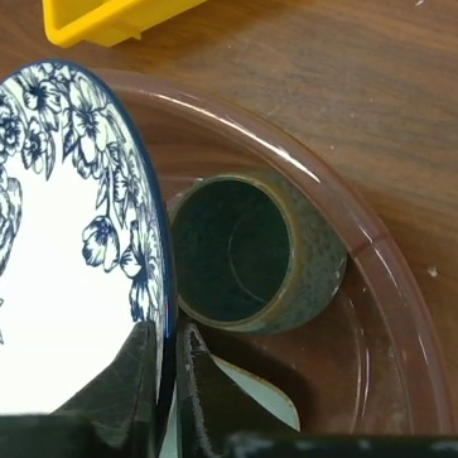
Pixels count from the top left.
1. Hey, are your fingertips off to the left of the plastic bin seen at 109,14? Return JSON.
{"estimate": false}
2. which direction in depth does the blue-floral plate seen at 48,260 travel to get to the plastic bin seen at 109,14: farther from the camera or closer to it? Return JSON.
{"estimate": "farther"}
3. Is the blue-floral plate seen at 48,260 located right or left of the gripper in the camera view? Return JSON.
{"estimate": "left"}
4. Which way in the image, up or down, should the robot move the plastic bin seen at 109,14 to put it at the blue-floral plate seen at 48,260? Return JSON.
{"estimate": "down"}
